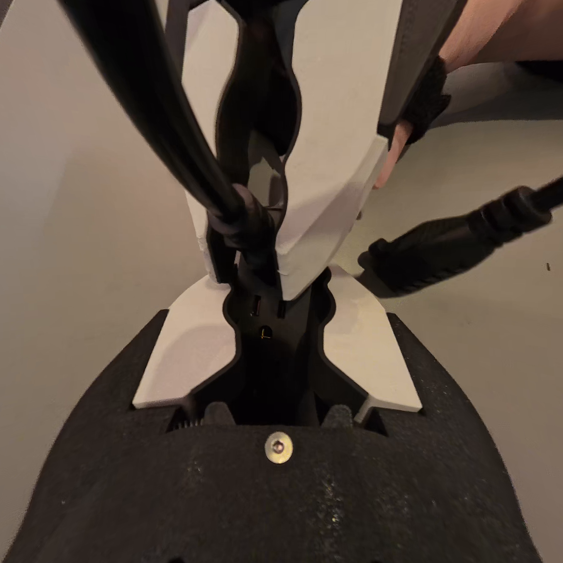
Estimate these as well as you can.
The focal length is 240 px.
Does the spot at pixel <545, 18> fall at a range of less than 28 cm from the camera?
yes
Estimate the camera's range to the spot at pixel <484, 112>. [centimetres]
15.7 cm or so.
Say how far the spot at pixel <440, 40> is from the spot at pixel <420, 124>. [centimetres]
That's roughly 6.1 cm.
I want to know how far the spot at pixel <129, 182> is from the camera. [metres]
Depth: 0.162 m.
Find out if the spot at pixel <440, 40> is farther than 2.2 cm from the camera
yes
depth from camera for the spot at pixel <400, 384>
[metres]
I'd estimate 0.066 m.
